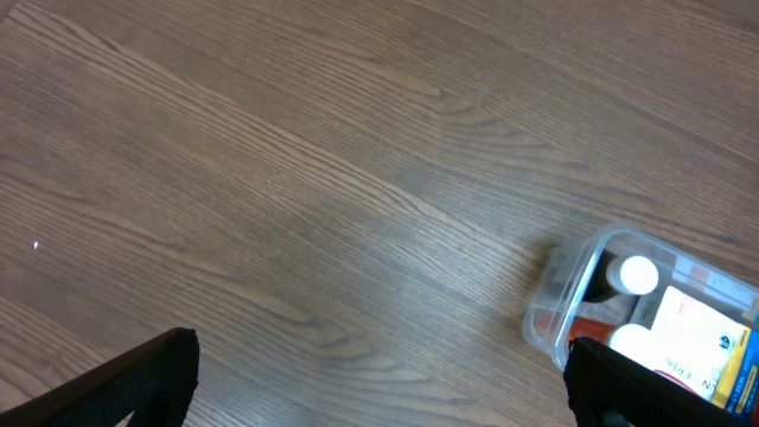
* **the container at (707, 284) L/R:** right
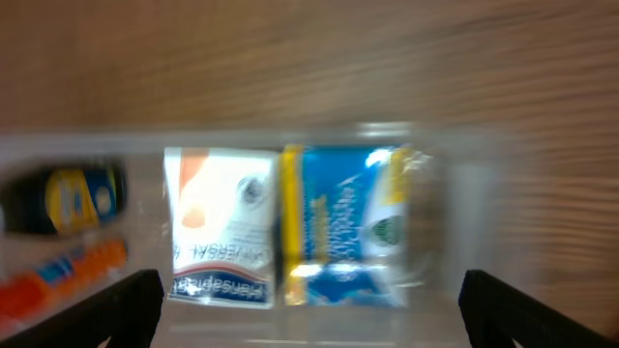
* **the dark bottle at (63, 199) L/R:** left
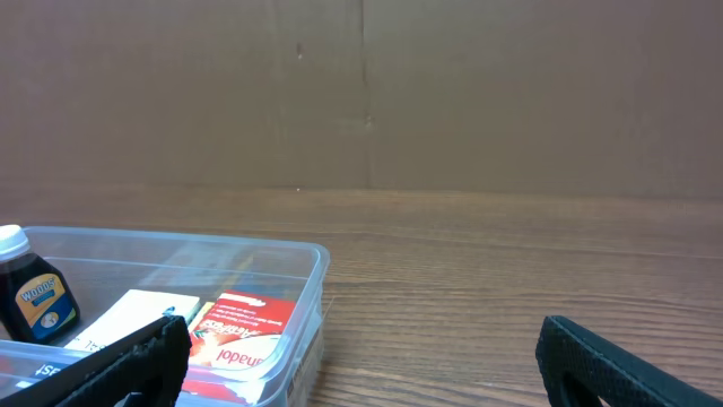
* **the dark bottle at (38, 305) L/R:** left
